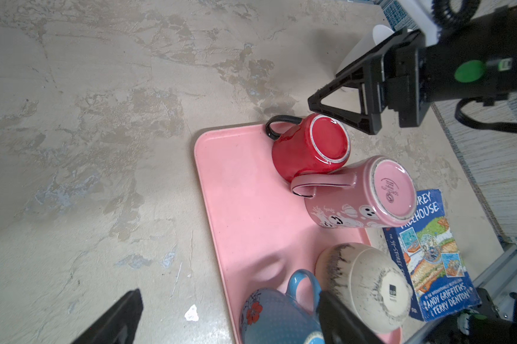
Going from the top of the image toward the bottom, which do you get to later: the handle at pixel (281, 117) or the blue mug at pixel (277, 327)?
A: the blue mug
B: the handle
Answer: A
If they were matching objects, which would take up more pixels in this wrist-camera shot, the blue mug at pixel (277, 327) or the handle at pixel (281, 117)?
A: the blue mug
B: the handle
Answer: A
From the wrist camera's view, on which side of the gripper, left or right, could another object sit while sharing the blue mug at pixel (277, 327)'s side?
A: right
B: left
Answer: A
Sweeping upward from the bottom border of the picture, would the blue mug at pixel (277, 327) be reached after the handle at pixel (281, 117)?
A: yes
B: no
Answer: B
